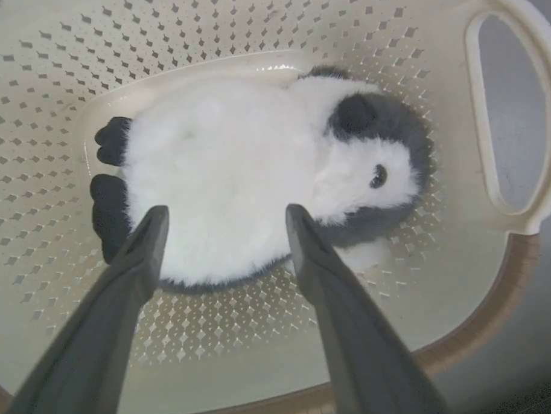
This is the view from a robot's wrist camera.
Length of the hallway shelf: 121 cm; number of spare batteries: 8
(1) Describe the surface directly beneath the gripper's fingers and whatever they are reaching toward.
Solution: It is the cream-coloured plastic floor of a container with many small diamond-shaped holes.
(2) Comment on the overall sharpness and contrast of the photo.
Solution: Slightly hazy, with low contrast
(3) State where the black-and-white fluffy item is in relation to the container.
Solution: The black-and-white fluffy item is lying inside the basket.
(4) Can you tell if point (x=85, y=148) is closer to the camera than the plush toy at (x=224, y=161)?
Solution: No.
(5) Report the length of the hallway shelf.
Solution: 121 cm
